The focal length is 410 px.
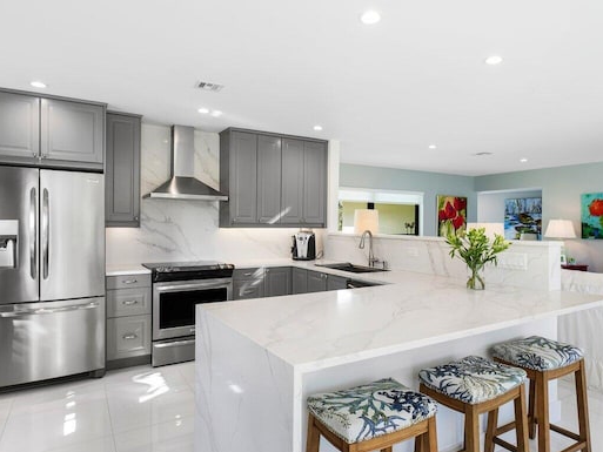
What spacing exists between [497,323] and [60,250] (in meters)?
3.32

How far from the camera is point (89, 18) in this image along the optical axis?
7.34 feet

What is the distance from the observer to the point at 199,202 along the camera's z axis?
15.9 feet

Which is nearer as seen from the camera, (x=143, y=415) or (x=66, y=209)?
(x=143, y=415)

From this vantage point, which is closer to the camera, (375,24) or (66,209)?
(375,24)

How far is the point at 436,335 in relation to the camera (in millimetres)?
1614

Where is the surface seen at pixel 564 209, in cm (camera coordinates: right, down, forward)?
(465, -29, 712)

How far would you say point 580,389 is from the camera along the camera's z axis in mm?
2211

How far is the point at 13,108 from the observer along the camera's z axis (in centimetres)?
340

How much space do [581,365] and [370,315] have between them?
1.28 meters

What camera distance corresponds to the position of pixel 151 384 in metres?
3.49

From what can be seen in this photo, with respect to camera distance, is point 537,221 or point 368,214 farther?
point 537,221

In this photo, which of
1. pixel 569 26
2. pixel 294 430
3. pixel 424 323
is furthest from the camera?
pixel 569 26

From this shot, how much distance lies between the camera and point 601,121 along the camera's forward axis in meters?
4.11

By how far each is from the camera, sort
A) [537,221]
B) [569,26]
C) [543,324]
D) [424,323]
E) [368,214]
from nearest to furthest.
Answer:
1. [424,323]
2. [569,26]
3. [543,324]
4. [368,214]
5. [537,221]

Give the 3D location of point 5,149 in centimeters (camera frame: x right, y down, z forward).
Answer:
(-234, -60, 337)

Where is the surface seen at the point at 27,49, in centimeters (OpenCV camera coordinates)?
(-171, -110, 266)

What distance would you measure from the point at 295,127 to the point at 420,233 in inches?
174

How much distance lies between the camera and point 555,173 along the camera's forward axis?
7264 mm

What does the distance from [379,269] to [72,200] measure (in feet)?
9.27

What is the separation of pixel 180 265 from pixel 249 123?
1.65m

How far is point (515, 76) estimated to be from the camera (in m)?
2.95

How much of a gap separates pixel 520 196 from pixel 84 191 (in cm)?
819
